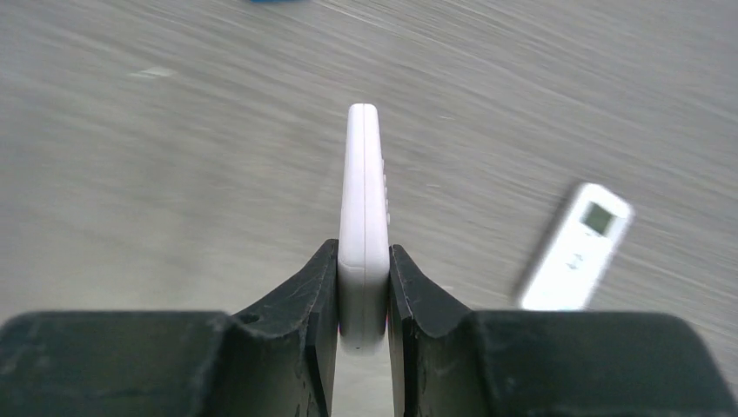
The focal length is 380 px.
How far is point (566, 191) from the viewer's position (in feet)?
1.168

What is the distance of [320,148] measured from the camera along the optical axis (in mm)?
324

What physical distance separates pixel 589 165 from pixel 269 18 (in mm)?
327

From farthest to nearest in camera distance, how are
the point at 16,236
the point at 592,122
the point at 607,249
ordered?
1. the point at 592,122
2. the point at 607,249
3. the point at 16,236

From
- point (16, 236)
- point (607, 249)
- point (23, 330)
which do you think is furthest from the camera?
point (607, 249)

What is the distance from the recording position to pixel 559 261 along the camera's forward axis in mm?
325

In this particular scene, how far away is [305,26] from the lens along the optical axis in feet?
1.086

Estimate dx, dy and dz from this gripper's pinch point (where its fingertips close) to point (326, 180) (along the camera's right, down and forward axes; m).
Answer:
(-0.035, -0.042, 0.172)

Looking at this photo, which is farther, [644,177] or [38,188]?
[644,177]

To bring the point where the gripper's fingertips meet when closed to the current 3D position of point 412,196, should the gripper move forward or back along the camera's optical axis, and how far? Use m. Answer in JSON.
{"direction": "forward", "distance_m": 0.183}

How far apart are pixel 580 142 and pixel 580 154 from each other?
0.037 ft

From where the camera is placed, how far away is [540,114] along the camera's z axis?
1.176ft

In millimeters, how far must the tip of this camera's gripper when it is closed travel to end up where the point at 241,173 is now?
199

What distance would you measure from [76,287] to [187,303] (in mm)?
83

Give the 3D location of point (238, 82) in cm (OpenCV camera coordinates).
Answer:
(-11.2, -10.9, 31.8)

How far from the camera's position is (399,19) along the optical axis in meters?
0.345

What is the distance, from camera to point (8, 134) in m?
0.288

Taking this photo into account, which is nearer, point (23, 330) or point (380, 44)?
point (23, 330)

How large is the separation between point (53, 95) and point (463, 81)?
1.125 ft

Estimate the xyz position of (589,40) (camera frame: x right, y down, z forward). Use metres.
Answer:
(0.220, -0.171, 0.375)

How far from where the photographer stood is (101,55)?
0.303 meters

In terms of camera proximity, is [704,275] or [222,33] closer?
[222,33]

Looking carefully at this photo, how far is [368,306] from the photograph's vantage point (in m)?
0.121

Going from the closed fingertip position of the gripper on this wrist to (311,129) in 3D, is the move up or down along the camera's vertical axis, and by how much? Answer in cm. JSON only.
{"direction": "up", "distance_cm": 8.6}

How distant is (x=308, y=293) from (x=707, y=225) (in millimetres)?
456

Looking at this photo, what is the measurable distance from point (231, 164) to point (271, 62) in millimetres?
96

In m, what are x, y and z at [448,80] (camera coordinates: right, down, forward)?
(0.072, -0.120, 0.347)
